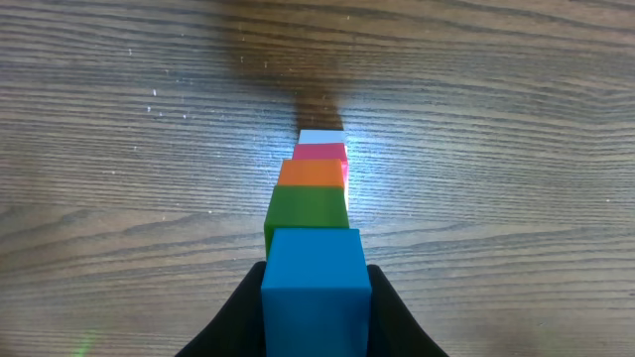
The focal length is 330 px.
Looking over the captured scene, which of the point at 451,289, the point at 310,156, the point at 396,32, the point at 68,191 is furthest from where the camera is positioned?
the point at 451,289

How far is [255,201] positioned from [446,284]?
15.7cm

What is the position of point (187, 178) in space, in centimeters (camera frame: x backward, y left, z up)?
(-20.9, 8.3, 0.3)

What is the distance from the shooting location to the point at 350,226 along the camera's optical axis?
0.224 m

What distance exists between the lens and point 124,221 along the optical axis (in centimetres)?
22.3

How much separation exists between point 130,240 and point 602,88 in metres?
0.314

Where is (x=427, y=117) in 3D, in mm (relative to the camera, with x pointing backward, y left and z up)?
(-191, -65, 38)

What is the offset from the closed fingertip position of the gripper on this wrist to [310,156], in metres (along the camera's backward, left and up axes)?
(-0.051, 0.003, 0.042)

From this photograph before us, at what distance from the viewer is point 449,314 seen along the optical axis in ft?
0.856

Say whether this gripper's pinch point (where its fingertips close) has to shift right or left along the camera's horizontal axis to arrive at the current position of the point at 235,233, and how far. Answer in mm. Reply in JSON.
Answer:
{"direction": "left", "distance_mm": 57}

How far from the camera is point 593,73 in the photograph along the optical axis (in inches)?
7.08

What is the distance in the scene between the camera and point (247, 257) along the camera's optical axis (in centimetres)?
23.6

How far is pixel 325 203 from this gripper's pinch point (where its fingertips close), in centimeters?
2.4

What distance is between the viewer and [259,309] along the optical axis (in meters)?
0.072

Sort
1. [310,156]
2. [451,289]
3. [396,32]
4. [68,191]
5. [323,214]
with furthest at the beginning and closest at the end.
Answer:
[451,289], [68,191], [396,32], [310,156], [323,214]

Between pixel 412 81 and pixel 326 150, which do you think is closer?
pixel 326 150

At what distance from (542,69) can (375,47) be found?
0.309 feet

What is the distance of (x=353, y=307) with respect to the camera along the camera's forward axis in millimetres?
75

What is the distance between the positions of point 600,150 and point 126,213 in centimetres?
30.9

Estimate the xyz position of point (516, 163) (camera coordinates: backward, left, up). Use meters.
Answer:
(-0.203, -0.126, 0.012)

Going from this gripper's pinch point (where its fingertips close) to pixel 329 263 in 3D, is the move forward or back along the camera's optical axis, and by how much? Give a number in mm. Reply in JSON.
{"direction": "back", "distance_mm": 18}

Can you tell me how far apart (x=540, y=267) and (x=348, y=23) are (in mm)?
221

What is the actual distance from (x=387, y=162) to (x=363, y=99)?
4.2cm

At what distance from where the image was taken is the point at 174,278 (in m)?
0.246

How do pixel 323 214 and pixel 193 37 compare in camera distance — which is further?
pixel 193 37

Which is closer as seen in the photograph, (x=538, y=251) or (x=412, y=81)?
(x=412, y=81)

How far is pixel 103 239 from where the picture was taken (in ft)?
0.756
